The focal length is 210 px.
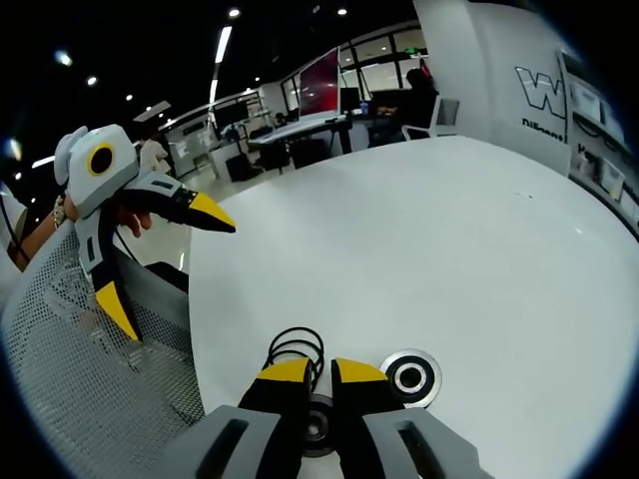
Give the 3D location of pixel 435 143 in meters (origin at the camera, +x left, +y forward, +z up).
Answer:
(-0.421, 0.622, 0.410)

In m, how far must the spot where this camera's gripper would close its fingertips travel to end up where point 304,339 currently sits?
0.038

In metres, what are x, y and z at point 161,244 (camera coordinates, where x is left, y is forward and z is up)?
(1.879, 1.950, 0.104)

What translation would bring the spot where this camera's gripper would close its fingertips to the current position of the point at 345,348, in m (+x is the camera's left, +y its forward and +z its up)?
(-0.014, 0.021, -0.009)

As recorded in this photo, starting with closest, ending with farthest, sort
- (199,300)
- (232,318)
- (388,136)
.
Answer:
(232,318)
(199,300)
(388,136)

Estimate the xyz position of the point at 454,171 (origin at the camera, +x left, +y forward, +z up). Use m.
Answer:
(-0.299, 0.382, 0.187)

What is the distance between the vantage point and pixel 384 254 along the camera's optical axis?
0.713 feet

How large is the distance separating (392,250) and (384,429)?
7.60 inches

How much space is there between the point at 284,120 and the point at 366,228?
447.8 centimetres

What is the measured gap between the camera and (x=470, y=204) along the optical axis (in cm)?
26.9

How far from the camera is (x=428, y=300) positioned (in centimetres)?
16.3

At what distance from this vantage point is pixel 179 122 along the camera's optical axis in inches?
128.95

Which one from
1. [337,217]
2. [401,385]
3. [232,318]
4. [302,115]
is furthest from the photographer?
[302,115]

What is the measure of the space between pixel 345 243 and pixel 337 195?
0.142 metres

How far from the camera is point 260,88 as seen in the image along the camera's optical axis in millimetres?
3617

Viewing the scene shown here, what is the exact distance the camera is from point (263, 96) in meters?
3.761

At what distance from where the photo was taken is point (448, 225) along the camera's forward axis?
0.238 metres

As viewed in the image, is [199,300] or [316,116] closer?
[199,300]

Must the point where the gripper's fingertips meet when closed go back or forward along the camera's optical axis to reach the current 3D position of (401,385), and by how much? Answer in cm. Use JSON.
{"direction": "back", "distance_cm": 2.5}

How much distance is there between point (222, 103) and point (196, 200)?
16.936 ft

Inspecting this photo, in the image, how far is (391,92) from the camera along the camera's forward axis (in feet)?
5.027

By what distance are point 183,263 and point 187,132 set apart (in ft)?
12.878

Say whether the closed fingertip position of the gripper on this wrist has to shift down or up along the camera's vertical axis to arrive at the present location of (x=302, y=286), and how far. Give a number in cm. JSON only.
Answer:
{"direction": "up", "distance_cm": 3.0}

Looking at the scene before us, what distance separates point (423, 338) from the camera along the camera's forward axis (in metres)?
0.138

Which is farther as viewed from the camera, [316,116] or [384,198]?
[316,116]

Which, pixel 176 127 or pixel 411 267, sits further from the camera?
pixel 176 127

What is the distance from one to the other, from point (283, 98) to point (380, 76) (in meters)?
2.570
